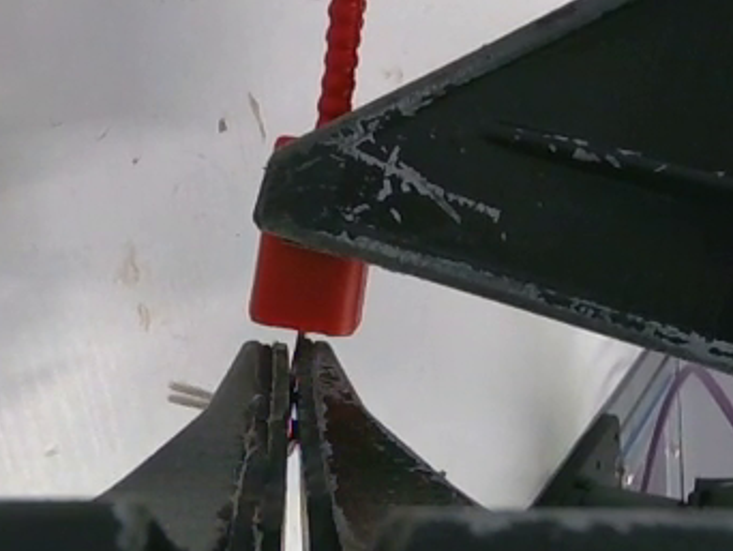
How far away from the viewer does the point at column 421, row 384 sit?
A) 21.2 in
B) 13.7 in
B

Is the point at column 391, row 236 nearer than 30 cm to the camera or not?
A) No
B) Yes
B

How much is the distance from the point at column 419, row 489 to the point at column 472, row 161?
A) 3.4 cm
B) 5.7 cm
B

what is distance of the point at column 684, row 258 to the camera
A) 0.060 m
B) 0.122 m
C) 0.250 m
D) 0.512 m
B

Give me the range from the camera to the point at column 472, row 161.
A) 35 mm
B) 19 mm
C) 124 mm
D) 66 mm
C

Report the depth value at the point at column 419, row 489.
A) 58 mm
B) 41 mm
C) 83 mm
C

